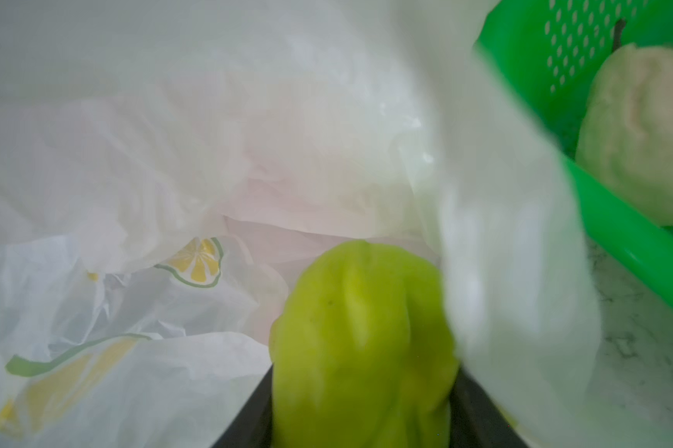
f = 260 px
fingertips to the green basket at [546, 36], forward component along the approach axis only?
Estimated 0.108 meters.

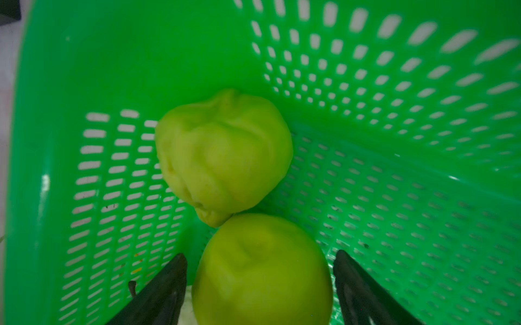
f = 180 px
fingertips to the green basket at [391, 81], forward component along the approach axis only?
Estimated 0.007 meters.

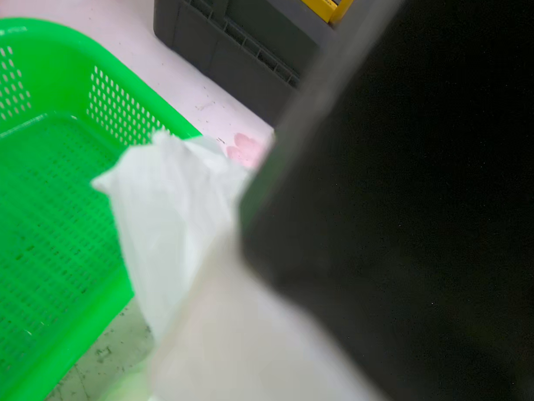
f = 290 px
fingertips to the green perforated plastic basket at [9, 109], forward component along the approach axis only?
Estimated 0.281 meters.

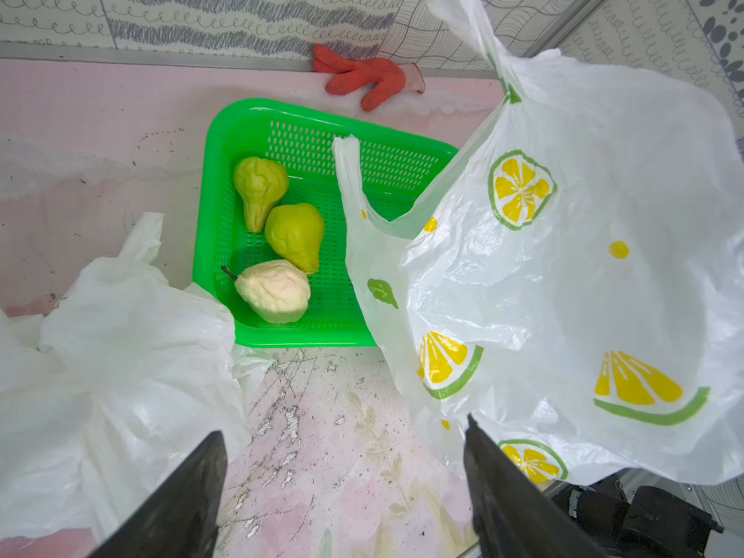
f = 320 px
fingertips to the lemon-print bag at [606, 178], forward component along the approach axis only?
Estimated 0.151 meters.

